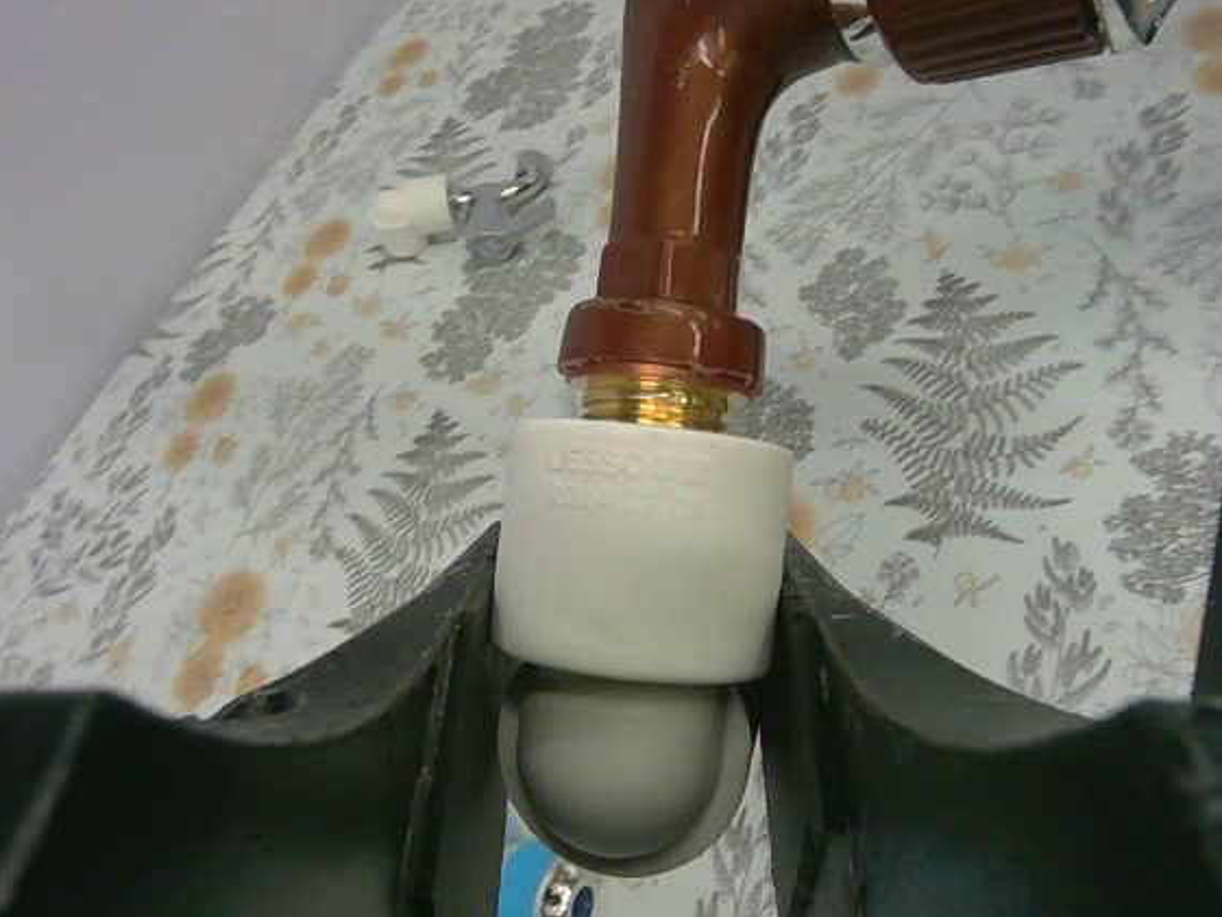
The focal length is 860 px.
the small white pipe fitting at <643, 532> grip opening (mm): 34
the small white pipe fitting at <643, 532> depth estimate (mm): 99
